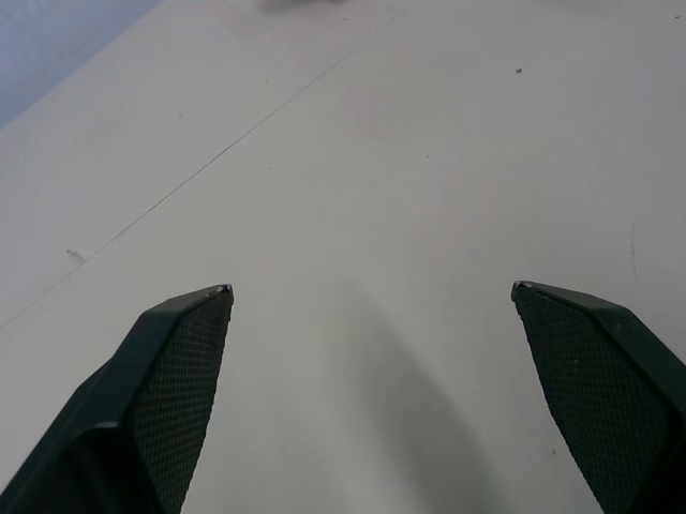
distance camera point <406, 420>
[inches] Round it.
~6 in.
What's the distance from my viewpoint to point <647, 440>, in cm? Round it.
~6 cm.
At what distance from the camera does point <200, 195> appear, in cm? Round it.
~29 cm.
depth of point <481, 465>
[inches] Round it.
~5 in.
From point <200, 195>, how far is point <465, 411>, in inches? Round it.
~9 in.
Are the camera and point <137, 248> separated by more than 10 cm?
Yes.
